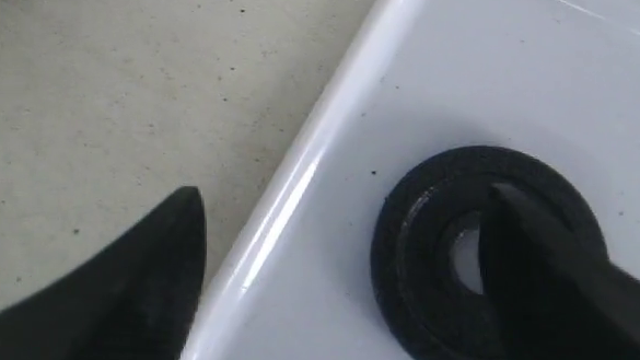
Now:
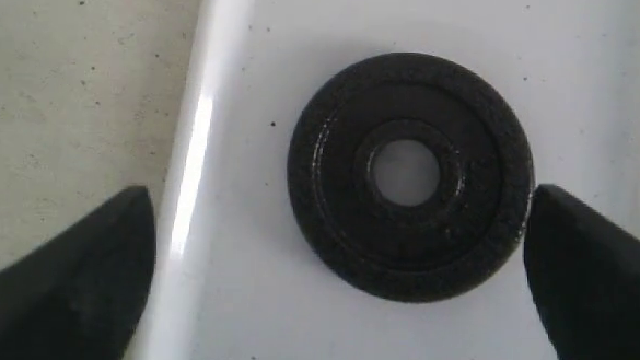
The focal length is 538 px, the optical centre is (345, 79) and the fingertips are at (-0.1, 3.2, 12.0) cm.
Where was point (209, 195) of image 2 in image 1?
[297, 217]
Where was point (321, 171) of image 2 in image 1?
[409, 232]
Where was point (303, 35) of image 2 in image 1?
[428, 103]
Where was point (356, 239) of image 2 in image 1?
[421, 306]
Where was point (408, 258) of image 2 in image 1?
[463, 341]
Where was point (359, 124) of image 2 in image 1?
[457, 202]
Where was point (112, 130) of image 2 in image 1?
[229, 127]
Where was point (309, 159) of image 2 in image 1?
[402, 217]
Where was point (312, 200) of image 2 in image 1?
[393, 256]
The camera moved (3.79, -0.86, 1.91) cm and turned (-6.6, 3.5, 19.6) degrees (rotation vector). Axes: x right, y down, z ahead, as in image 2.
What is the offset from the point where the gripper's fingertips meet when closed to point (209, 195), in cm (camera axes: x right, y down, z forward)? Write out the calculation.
Match in image 1: (297, 217)
Lens distortion: small
Corrected for the turn = (297, 217) rotated by (6.6, -3.5, -19.6) degrees = (304, 168)
Parallax in x = 304 - 209 = 95 px
Pixels from centre = 304 - 345 = -41 px
Depth = (focal length × move right - pixels from centre × move ahead) / parallax = (538 × 3.79 - (-41) × 1.91) / 95 = (2039.02 - (-78.31)) / 95 = 2117.33 / 95 = 22.3 cm
Right of the camera = (x - centre x) × depth / focal length = (209 - 345) × 22.3 / 538 = -5.6 cm
Down from the camera = (y - centre y) × depth / focal length = (195 - 79) × 22.3 / 538 = 4.8 cm
Offset = (right, down, depth) - fingertips = (-5.6, 4.8, 22.3) - (-0.1, 3.2, 12.0) = (-5.5, 1.6, 10.3) cm
Between the fingers? no
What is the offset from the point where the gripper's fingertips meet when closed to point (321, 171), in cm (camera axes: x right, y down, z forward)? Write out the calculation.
Match in image 1: (409, 232)
Lens distortion: small
Corrected for the turn = (409, 232) rotated by (6.6, -3.5, -19.6) degrees = (411, 143)
Parallax in x = 411 - 321 = 90 px
Pixels from centre = 411 - 345 = 66 px
Depth = (focal length × move right - pixels from centre × move ahead) / parallax = (538 × 3.79 - 66 × 1.91) / 90 = (2039.02 - 126.06) / 90 = 1912.96 / 90 = 21.3 cm
Right of the camera = (x - centre x) × depth / focal length = (321 - 345) × 21.3 / 538 = -1.0 cm
Down from the camera = (y - centre y) × depth / focal length = (171 - 79) × 21.3 / 538 = 3.6 cm
Offset = (right, down, depth) - fingertips = (-1.0, 3.6, 21.3) - (-0.1, 3.2, 12.0) = (-0.9, 0.4, 9.3) cm
Between the fingers? no
